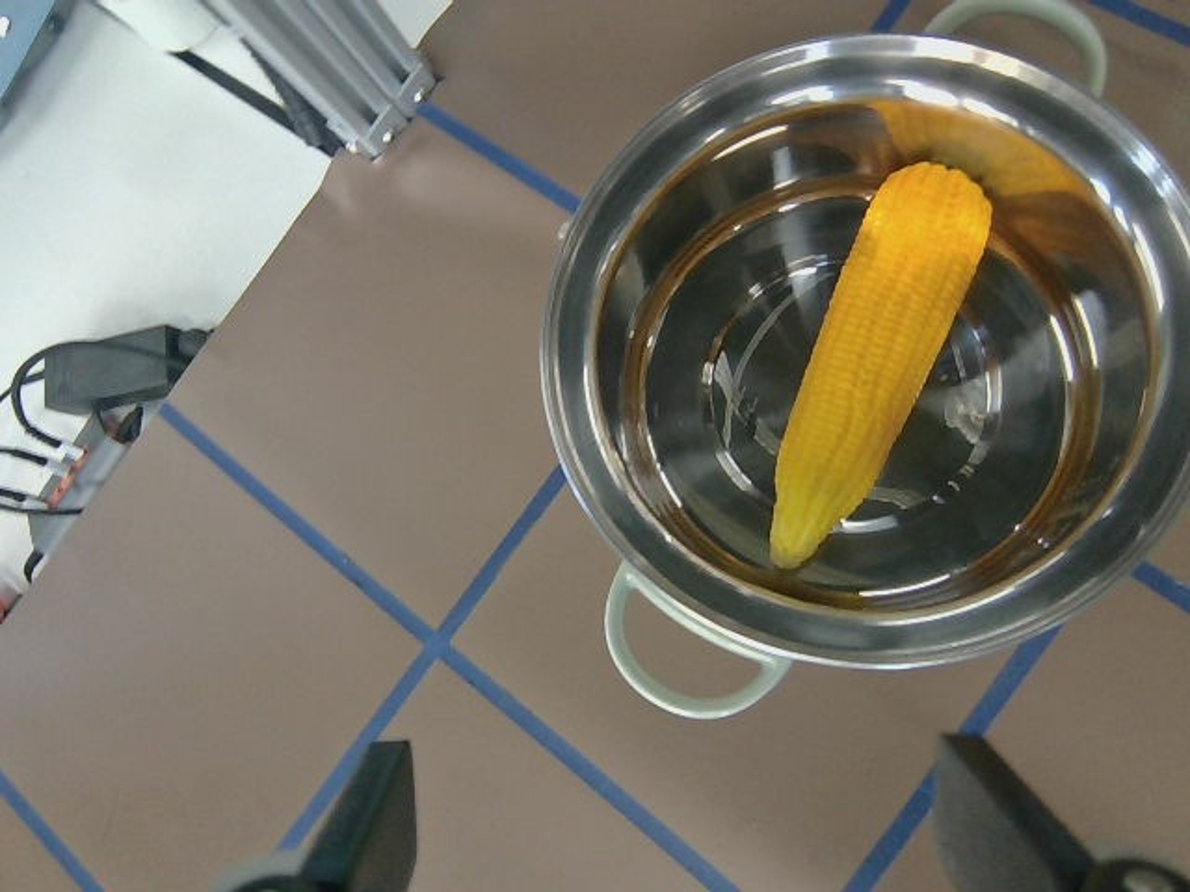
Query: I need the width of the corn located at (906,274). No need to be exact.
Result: 46 millimetres
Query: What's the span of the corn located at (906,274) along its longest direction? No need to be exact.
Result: 180 millimetres
